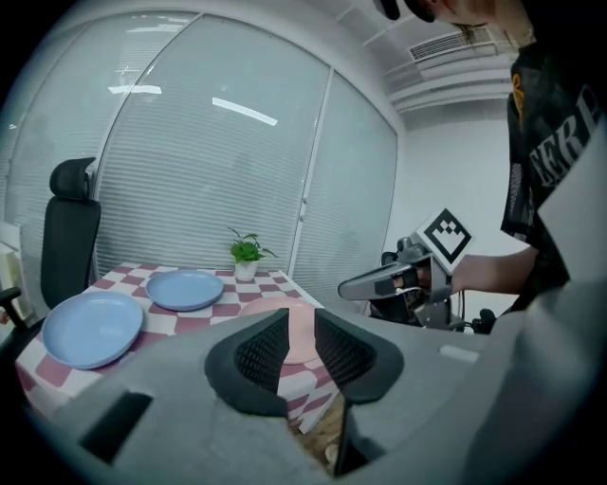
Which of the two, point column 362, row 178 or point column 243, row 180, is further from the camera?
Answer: point column 362, row 178
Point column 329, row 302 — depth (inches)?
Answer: 44.2
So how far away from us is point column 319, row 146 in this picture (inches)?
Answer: 32.1
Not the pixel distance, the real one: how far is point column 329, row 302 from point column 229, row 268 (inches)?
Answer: 32.9
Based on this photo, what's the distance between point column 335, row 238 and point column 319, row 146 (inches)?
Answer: 25.0
